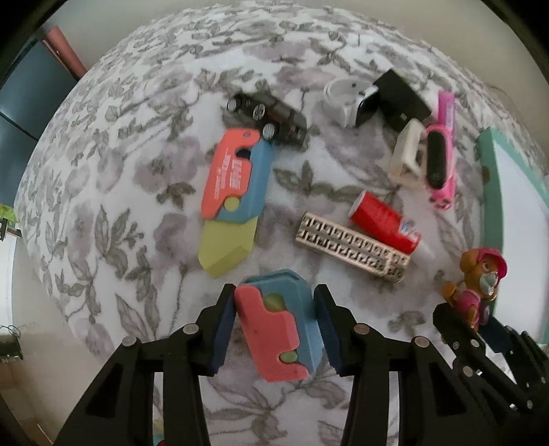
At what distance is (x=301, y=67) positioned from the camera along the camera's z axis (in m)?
0.236

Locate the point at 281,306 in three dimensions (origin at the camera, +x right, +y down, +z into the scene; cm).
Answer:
(0.4, 3.8, 10.8)

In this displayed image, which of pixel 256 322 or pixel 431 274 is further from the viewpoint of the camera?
pixel 431 274

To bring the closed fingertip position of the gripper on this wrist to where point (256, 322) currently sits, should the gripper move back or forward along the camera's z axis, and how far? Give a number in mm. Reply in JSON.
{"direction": "back", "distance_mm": 23}

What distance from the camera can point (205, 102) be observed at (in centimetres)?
24.0

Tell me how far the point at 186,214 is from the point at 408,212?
9.63 inches

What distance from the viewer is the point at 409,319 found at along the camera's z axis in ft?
0.573

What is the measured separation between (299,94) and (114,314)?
1.243ft

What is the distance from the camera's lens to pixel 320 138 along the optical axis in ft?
0.718

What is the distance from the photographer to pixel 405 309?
0.178 meters

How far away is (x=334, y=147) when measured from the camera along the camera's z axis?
21.6cm

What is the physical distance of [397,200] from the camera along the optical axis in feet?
0.661

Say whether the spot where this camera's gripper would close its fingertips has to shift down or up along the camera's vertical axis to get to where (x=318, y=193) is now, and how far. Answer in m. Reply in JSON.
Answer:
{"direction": "up", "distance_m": 0.078}

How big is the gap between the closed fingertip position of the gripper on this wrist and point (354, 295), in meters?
0.103

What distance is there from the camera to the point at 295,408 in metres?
0.177

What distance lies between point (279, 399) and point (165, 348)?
0.185 meters

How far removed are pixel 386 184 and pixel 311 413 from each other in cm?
27.5

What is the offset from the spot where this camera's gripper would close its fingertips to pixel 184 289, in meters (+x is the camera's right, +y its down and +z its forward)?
(-0.096, 0.024, 0.079)

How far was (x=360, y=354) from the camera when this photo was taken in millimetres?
64

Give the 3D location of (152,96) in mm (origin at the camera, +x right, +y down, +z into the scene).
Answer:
(-200, -229, 249)

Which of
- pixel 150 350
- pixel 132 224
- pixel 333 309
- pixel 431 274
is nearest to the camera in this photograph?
pixel 150 350

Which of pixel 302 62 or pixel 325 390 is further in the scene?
pixel 302 62

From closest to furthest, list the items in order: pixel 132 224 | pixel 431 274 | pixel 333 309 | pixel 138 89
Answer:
pixel 333 309, pixel 431 274, pixel 132 224, pixel 138 89

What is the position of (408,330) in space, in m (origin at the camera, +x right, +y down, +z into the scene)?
(0.142, 0.099, 0.172)

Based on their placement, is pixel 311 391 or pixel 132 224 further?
pixel 132 224

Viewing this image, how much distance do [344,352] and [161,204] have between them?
0.238 m

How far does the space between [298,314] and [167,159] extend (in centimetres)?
24.0
